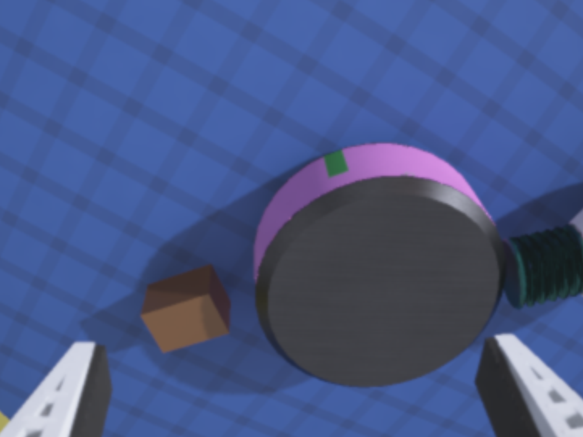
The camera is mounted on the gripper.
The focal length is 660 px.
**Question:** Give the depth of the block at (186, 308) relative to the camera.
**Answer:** 22.8 cm, roughly.

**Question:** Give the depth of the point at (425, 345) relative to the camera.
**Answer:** 22.3 cm, roughly.

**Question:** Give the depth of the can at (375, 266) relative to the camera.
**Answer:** 20.6 cm, roughly.

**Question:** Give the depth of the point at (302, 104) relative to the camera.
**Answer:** 21.6 cm, roughly.

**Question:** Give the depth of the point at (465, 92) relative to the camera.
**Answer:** 21.7 cm, roughly.

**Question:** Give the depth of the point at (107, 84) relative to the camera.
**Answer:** 20.8 cm, roughly.

